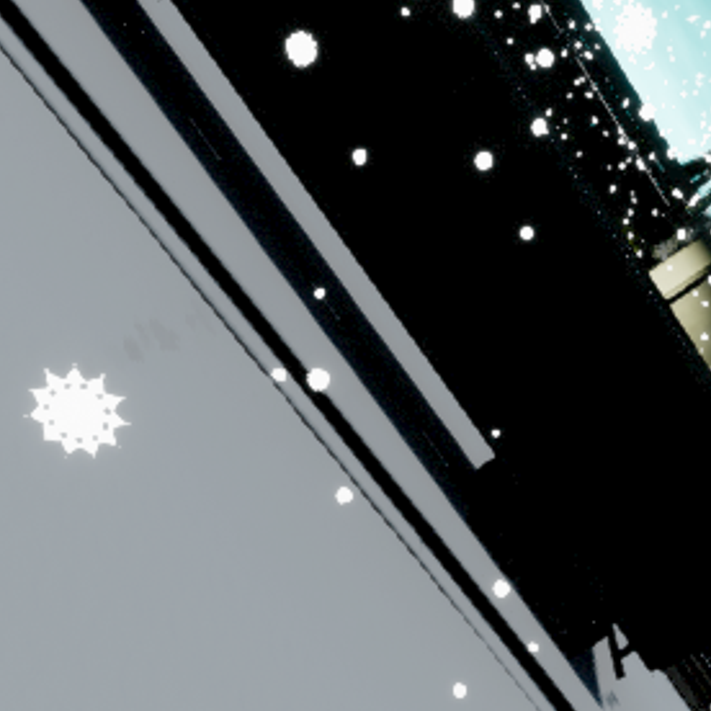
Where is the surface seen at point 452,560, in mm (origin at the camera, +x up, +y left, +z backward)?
(-2397, -1150, -9351)

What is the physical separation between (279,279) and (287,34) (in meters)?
2.81

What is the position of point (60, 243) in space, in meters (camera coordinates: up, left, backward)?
(0.80, 2.16, -6.90)

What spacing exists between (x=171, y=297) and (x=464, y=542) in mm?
4568

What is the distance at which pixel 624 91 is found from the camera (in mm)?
36548

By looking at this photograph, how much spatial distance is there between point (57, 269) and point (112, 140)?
2.73 meters

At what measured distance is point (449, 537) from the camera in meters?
9.51

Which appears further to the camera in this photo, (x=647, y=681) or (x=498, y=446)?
(x=647, y=681)

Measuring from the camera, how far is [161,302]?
7.76m

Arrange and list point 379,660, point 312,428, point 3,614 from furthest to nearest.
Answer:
point 312,428 > point 379,660 > point 3,614

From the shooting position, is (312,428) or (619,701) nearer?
(312,428)

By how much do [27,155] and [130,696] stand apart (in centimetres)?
481

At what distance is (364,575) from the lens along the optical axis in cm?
755

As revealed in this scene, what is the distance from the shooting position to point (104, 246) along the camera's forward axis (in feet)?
24.7

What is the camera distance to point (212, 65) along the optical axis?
16.9 m

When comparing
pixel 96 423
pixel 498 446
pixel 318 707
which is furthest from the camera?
pixel 498 446

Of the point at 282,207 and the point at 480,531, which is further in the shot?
the point at 282,207

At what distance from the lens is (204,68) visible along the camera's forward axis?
1666cm

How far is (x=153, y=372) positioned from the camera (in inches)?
266

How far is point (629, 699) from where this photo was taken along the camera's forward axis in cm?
1232

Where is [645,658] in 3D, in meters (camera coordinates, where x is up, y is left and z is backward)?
(-4.11, -3.93, -10.33)

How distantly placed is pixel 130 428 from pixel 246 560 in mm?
1208

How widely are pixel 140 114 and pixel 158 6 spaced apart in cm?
773
